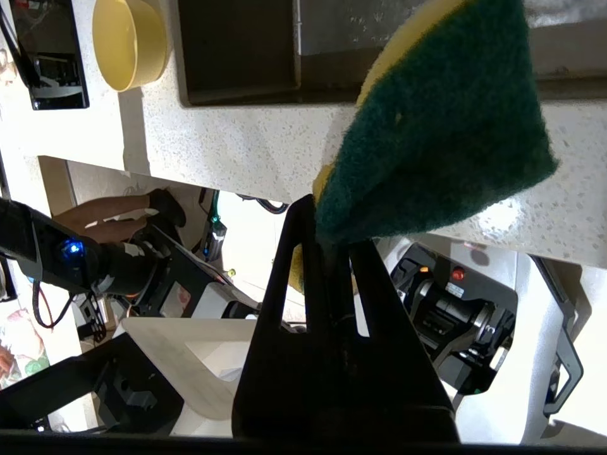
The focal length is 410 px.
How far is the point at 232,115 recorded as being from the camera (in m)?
0.452

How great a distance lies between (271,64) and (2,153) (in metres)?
1.012

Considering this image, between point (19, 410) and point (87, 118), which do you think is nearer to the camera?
point (19, 410)

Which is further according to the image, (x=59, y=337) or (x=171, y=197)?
(x=171, y=197)

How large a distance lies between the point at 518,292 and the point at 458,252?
14.9cm

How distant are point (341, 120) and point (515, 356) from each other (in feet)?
2.696

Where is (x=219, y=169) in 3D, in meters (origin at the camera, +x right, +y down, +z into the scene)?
(-0.103, -0.071, 0.496)

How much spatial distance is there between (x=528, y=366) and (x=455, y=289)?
8.71 inches

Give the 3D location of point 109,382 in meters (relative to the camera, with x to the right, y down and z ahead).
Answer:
(-0.156, 0.124, 0.317)

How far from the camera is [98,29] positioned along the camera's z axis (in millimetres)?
536

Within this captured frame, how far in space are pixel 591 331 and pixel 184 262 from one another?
3.352 feet

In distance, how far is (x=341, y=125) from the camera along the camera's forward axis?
36.0 cm

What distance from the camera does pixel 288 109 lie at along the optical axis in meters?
0.395

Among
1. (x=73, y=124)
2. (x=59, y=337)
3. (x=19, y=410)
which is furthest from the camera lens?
(x=59, y=337)

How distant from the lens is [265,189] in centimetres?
44.8

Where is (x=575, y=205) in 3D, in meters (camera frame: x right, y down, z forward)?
(0.171, -0.014, 0.263)

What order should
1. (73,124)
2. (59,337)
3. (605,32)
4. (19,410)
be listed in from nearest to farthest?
(19,410)
(605,32)
(73,124)
(59,337)

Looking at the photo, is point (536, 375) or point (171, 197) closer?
point (536, 375)

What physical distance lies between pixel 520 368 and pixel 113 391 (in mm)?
909

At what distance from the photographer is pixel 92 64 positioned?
66.5 centimetres

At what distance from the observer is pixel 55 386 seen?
0.980 feet

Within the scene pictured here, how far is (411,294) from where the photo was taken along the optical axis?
43.48 inches

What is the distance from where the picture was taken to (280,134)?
1.352ft
